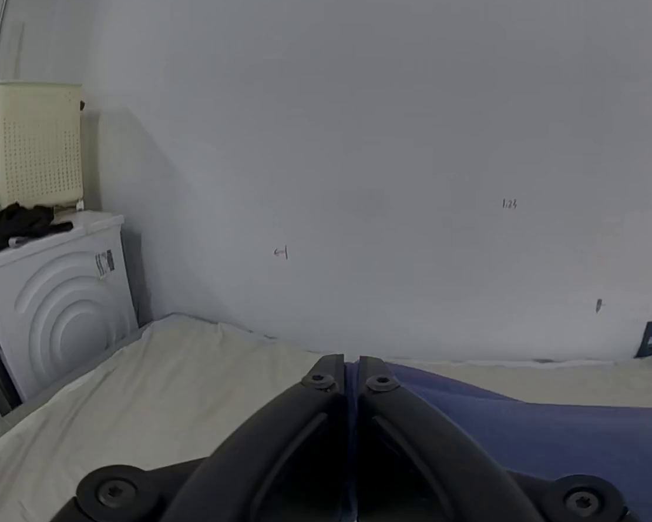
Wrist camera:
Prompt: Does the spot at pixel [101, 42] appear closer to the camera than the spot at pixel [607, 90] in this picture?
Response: no

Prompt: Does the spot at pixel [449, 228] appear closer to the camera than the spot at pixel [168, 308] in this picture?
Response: yes

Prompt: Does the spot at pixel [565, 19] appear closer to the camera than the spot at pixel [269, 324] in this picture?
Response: yes

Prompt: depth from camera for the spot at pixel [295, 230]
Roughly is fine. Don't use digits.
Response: ninety-eight centimetres

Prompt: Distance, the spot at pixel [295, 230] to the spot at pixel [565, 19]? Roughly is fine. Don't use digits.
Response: ninety-eight centimetres

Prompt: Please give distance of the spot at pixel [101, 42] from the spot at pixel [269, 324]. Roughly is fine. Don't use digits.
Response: one hundred thirty-six centimetres

